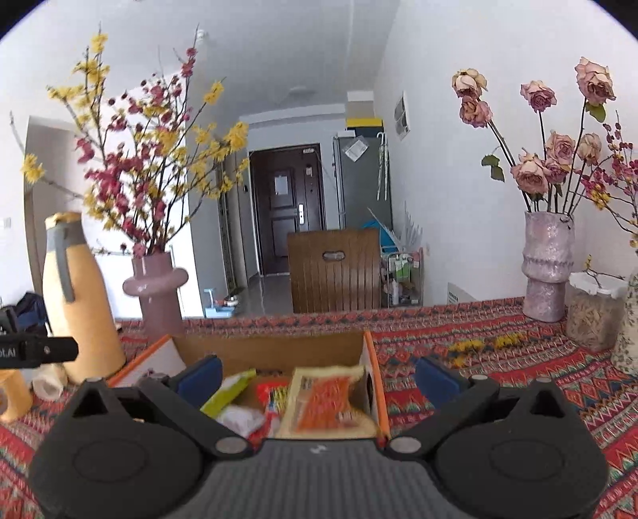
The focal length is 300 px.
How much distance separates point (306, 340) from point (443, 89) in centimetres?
146.3

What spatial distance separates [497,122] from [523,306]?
0.682 m

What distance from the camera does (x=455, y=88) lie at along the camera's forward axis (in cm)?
45.3

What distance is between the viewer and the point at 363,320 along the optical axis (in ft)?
2.142

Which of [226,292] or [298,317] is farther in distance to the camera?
[226,292]

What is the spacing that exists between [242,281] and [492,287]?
3.356 m

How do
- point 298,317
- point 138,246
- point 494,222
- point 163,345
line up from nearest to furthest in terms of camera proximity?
point 163,345 < point 138,246 < point 298,317 < point 494,222

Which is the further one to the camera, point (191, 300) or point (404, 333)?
point (191, 300)

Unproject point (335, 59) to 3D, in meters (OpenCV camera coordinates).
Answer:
(0.164, -2.325, 2.362)

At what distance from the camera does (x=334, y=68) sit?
255.7cm

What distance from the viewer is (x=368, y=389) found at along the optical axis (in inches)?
13.08

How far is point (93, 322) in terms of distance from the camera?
1.336ft

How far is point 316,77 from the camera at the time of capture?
281.3cm

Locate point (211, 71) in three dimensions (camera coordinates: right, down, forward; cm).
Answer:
(-118.6, -237.4, 244.8)

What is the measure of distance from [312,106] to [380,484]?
464.9 cm

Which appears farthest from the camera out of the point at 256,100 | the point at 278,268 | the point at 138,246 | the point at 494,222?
the point at 278,268

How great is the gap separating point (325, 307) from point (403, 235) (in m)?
1.594

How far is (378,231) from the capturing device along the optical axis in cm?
118.9

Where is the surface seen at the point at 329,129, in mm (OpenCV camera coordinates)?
(155, -2526, 4242)

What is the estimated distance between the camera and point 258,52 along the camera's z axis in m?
2.159

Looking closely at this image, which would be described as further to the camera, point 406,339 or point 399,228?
point 399,228

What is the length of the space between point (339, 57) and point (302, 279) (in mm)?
2522

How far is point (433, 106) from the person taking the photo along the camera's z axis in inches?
53.03
